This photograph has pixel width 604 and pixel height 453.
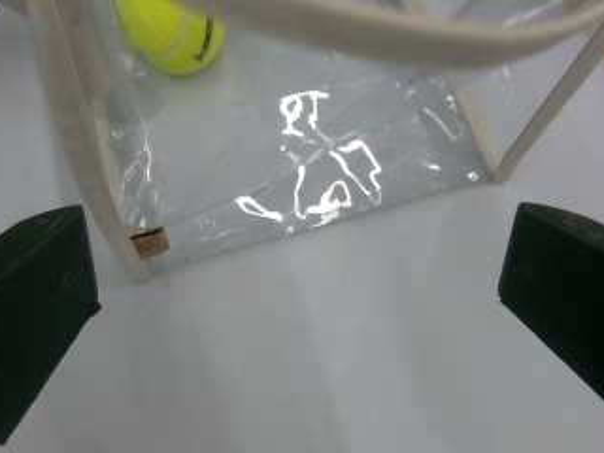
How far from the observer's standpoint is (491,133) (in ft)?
0.946

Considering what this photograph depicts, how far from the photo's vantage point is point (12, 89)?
11.31 inches

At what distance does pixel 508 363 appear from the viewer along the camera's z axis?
24.7 centimetres

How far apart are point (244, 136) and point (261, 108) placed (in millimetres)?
25

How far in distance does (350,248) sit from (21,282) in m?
0.215

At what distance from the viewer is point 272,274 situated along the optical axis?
25.6cm

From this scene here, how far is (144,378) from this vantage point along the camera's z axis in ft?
0.767

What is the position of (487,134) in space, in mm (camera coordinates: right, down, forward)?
(125, -62, 288)

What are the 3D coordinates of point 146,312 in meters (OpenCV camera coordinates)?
(-0.096, 0.053, 0.245)

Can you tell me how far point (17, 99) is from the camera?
28.5 cm

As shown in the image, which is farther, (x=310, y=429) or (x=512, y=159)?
(x=512, y=159)

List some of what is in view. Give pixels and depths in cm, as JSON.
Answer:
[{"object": "box", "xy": [70, 142], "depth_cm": 12.1}, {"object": "ball", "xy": [170, 34], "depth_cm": 25.2}, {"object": "small brown tag", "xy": [150, 246], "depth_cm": 21.7}]

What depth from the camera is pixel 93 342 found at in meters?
0.238

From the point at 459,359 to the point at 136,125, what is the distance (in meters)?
0.260

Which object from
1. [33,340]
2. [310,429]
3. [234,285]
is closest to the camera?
[33,340]

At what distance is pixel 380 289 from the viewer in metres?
0.256

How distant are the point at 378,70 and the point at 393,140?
0.186 ft

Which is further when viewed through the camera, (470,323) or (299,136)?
(299,136)
